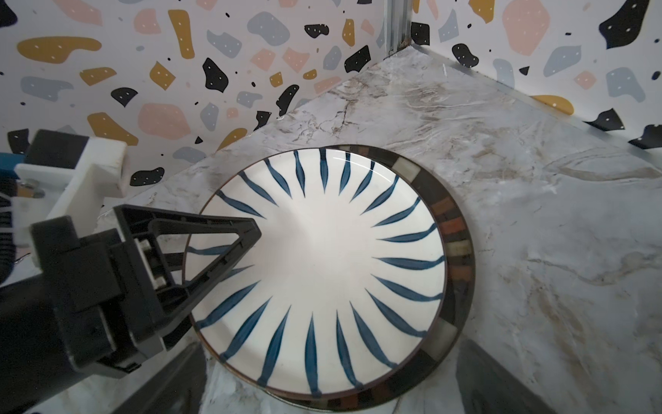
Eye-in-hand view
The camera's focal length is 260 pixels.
- Need to know the nearer one: point (x=220, y=269) or the dark-rimmed plate near (x=451, y=235).
[A] point (x=220, y=269)
[B] the dark-rimmed plate near (x=451, y=235)
- [A] point (x=220, y=269)
- Along the viewing direction, how far away is point (x=387, y=390)?
[A] 0.33m
[B] 0.16m
- [B] 0.16m
- From where this photo was taken, how far away is point (x=277, y=31)?
[A] 0.38m
[B] 1.24m
[C] 0.21m
[D] 0.68m
- [A] 0.38m
- How much distance lies between point (x=176, y=76) and point (x=387, y=390), point to point?
[A] 0.19m
[B] 0.41m
[C] 0.09m
- [B] 0.41m
- Who's closer to the camera, point (x=360, y=322) or point (x=612, y=229)?
[A] point (x=612, y=229)
[B] point (x=360, y=322)
- [B] point (x=360, y=322)
- Taking depth into account, what's the distance between the dark-rimmed plate near (x=451, y=235) and point (x=348, y=190)?
[A] 0.15m
[B] 0.10m
[C] 0.23m
[D] 0.36m
- [B] 0.10m
- Depth to point (x=176, y=76), please.
[A] 0.34m
[B] 0.61m
- [A] 0.34m
- For this image, determine the depth of point (x=348, y=190).
[A] 0.13m
[B] 0.25m
- [B] 0.25m
